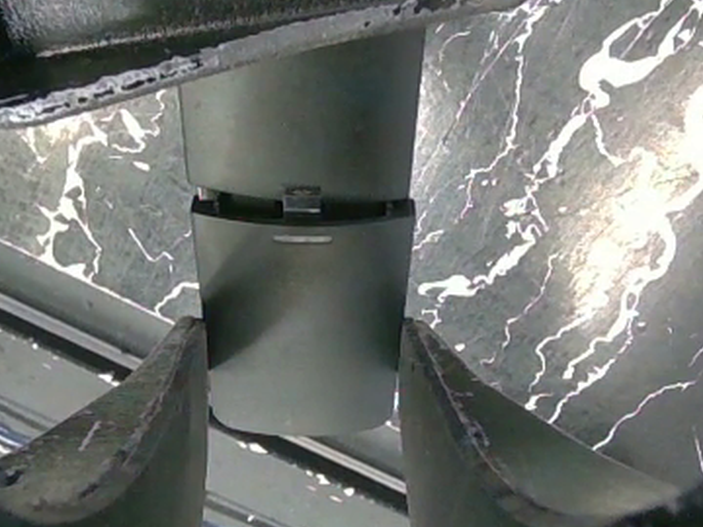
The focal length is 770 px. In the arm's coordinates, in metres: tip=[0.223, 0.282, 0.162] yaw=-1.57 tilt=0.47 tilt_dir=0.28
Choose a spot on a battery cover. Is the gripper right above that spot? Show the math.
Battery cover: pixel (303, 301)
Where the gripper would land: (311, 340)
Error right in the image: about 0.000 m
Error up in the image: about 0.011 m
Image right, in the arm's axes = (cos(yaw), sin(yaw)) = (cos(-1.57), sin(-1.57)) = (0.001, -1.000)
Image up, in the arm's axes = (-sin(yaw), cos(yaw)) = (1.000, 0.001)
Move = error right * image right + error up * image up = 0.000 * (0.001, -1.000) + 0.011 * (1.000, 0.001) = (0.011, 0.000) m
Target = tip + move = (0.223, 0.282) + (0.011, 0.000) = (0.234, 0.282) m
Length of the move = sqrt(0.011^2 + 0.000^2) = 0.011 m
Lined up (within 0.02 m)? 0.011 < 0.02, so yes
